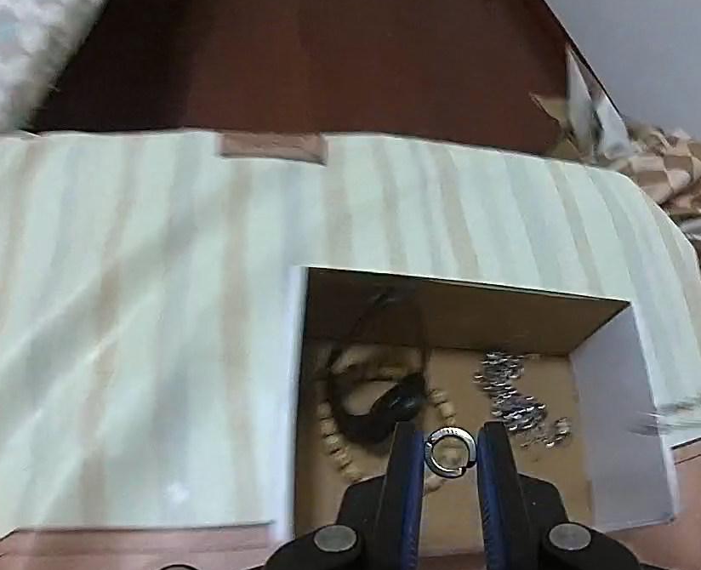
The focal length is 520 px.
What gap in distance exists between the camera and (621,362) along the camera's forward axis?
0.830 ft

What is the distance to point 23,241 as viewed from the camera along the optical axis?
0.288 metres

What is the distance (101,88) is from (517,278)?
1030mm

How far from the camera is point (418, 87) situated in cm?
114.6

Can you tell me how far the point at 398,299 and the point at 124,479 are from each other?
163mm

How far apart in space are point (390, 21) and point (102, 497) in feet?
4.399

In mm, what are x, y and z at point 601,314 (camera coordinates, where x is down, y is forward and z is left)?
(16, 260, -136)

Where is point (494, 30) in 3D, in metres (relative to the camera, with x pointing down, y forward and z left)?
(-0.750, 1.354, -0.392)

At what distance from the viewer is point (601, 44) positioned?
3.728 feet

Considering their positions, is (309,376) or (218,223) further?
(218,223)

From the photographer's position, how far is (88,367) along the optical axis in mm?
255

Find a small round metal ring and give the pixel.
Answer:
(447, 452)

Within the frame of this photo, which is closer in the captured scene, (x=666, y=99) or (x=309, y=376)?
(x=309, y=376)

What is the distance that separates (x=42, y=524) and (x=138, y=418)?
0.078m

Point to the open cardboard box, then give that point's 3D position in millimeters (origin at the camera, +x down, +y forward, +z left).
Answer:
[624, 433], at (80, 244, -144)

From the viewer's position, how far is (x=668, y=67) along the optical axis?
0.919 meters

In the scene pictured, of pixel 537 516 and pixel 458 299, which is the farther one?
pixel 458 299

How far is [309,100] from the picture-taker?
106.0cm

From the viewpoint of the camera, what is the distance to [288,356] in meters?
0.207
